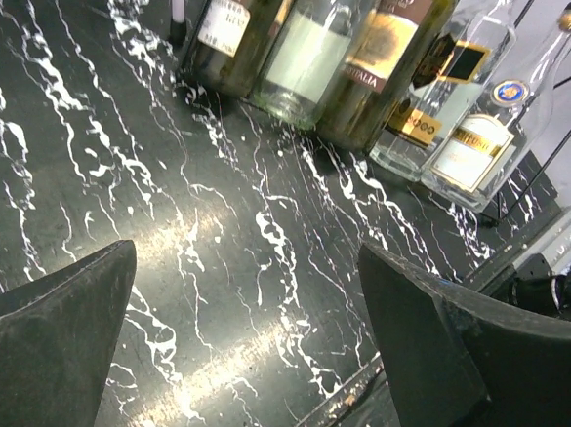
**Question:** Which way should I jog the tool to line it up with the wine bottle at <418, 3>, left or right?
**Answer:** Right for the wine bottle at <418, 3>.

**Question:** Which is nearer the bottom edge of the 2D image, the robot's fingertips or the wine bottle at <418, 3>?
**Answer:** The robot's fingertips are nearer the bottom of the 2D image than the wine bottle at <418, 3>.

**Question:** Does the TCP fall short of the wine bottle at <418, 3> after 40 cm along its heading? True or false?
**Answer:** False.

